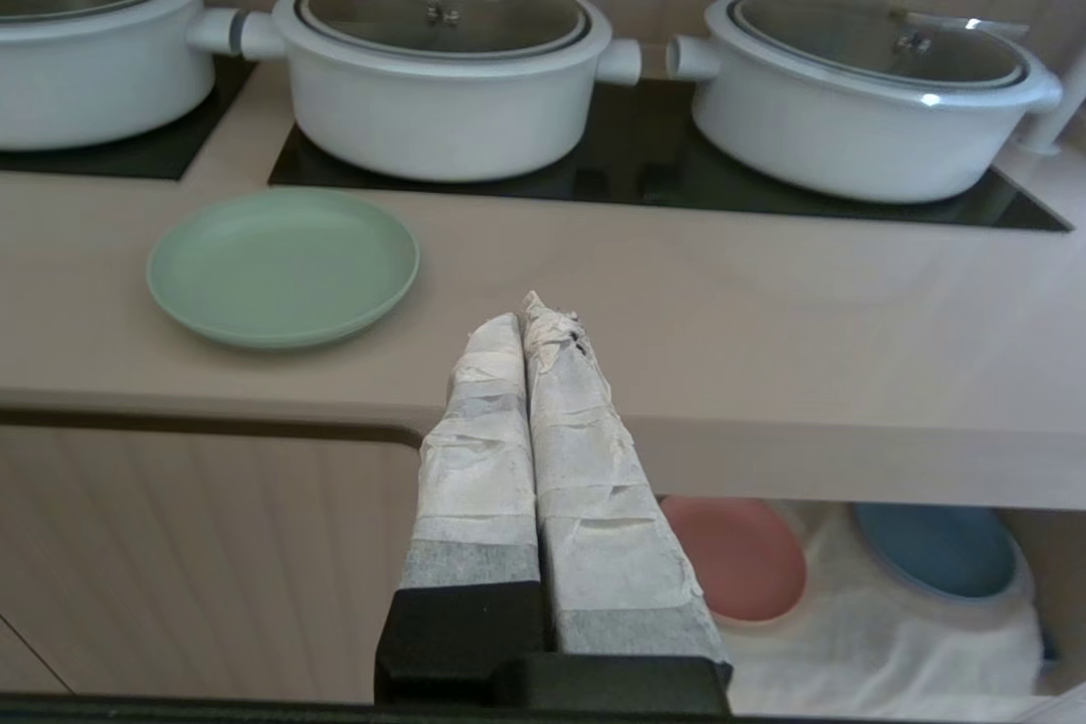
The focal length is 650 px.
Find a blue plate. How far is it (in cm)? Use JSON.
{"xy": [934, 548], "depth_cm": 83.8}
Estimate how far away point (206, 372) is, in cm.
42.8
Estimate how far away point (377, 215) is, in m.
0.547
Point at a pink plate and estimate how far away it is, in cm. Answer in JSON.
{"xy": [736, 559], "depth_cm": 81.9}
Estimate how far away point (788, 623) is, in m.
0.769
